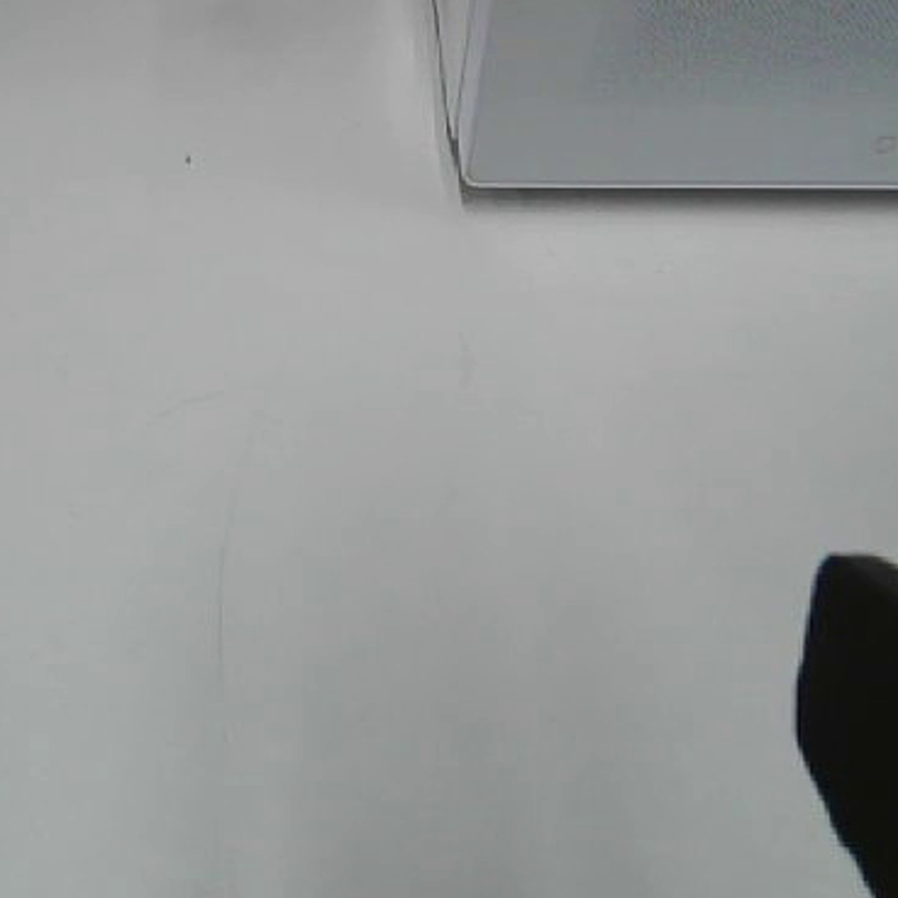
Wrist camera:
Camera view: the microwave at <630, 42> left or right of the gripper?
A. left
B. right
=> B.
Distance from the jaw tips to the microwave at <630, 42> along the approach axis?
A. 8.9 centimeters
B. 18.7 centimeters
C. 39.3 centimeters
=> C.
